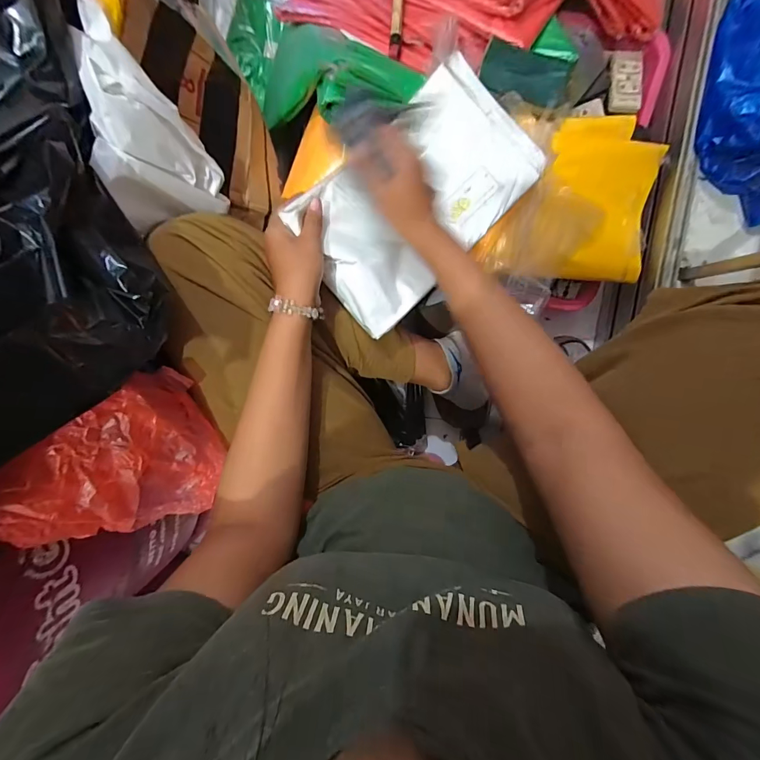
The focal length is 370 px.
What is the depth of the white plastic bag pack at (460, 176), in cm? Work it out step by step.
Opposite edges: (325, 282), (509, 116)
Actual size ~ 28.5 cm
Size in the image = sqrt((509 - 325)**2 + (282 - 116)**2) = 248 px
Depth = focal length * actual size / size in the image = 370 * 28.5 / 248 = 42.5 cm
